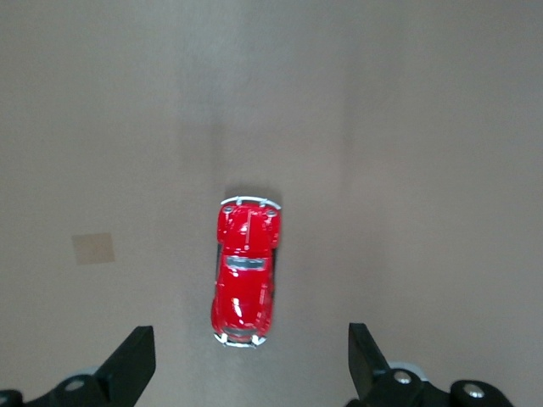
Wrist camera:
[request] Which way, and how far, should the hand shift sideways to be centered on the glossy red beetle toy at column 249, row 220 in millimetres?
[reply] I'd say 7 mm left.
[request] Estimate depth: the glossy red beetle toy. (Unit: millimetres)
[reply] The camera is 234 mm from the glossy red beetle toy.
[request] Looking at the wrist camera feed, what's the up/down separation between the glossy red beetle toy and the gripper's pointing line in millimetres?
[reply] Should be 47 mm up.
